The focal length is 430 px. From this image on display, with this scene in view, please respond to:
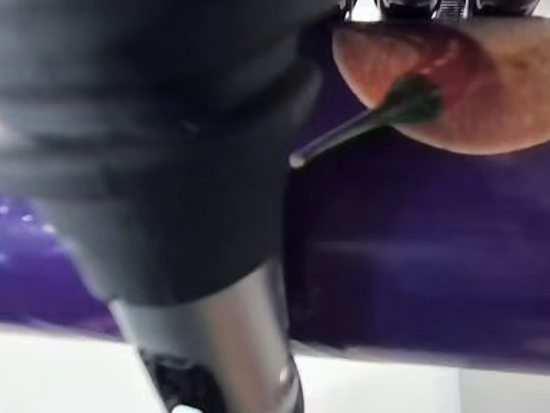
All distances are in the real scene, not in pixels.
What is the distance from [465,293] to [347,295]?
0.021m

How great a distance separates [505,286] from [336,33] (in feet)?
0.184

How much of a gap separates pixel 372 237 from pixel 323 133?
0.068ft

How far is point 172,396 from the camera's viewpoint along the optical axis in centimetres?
7.9

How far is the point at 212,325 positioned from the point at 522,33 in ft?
0.245

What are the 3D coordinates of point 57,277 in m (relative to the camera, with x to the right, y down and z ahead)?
(-0.043, 0.014, 0.093)

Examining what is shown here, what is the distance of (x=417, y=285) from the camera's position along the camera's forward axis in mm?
75

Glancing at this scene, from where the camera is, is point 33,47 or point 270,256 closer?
point 33,47

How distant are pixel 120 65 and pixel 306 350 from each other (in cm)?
6.4

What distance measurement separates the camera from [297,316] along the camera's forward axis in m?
0.083

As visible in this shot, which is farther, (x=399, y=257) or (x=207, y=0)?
(x=399, y=257)

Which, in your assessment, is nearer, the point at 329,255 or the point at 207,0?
the point at 207,0

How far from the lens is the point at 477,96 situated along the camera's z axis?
0.236 ft

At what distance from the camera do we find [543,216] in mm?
68

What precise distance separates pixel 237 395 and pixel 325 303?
0.85 inches

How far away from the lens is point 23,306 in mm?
97

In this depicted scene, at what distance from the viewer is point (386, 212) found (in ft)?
0.245

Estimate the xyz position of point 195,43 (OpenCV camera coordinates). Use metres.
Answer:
(-0.009, -0.018, 0.048)

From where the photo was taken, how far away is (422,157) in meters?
0.073

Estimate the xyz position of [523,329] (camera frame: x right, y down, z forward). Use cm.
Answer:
(4.3, 2.2, 7.2)

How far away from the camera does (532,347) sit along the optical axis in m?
0.072
